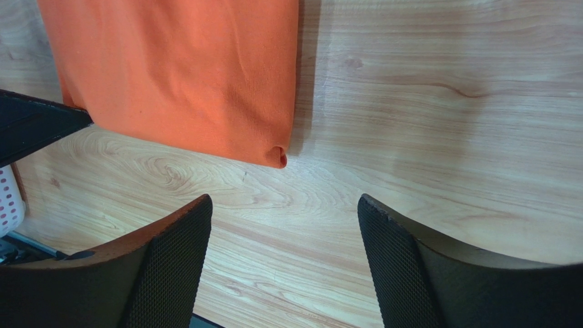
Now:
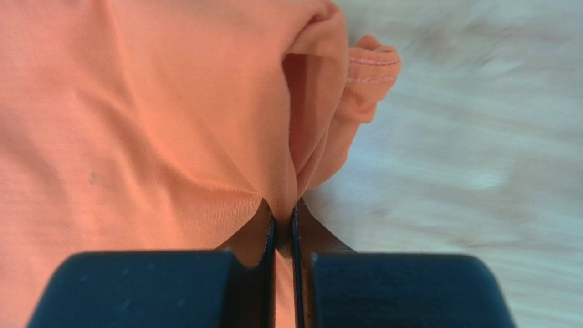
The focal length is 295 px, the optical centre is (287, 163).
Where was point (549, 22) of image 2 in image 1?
out of view
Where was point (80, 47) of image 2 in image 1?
out of view
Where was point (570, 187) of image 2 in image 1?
out of view
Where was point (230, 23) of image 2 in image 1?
out of view
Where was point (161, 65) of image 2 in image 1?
out of view
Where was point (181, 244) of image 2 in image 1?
[179, 121]
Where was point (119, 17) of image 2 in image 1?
out of view
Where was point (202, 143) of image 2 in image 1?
[164, 13]
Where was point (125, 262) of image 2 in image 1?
on the gripper
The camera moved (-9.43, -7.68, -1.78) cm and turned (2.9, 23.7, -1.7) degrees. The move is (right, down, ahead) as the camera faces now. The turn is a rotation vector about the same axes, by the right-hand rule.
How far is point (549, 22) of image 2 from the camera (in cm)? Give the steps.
Same point in image 1: out of view, so can't triangulate
Depth ≈ 15.0 cm
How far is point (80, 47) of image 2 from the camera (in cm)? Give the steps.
Same point in image 1: out of view, so can't triangulate
Depth ≈ 16.3 cm
